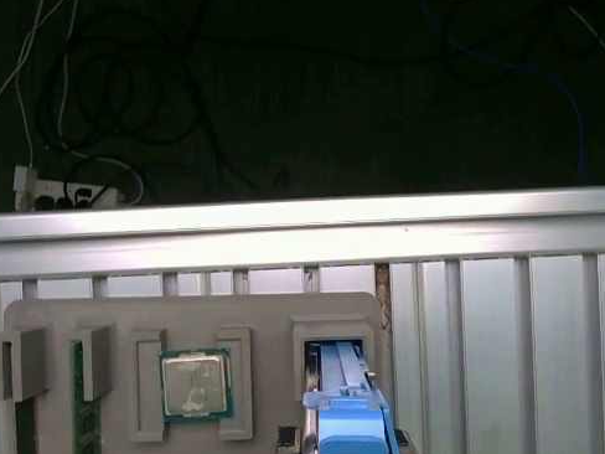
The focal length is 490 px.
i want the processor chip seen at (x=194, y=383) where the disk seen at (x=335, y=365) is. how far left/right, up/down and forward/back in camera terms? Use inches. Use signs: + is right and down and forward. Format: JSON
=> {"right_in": 2.8, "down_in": -0.9, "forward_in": -2.4}
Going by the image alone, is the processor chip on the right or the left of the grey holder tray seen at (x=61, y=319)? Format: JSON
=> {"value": "right"}
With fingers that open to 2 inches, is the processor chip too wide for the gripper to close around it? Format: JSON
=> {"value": false}
